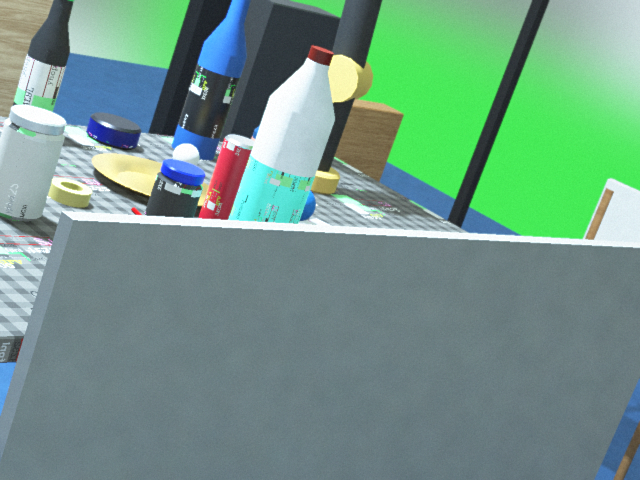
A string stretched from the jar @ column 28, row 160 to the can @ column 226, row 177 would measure 0.33 metres.
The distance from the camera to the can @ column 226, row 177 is 1.82 metres.
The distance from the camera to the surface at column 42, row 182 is 1.60 metres.
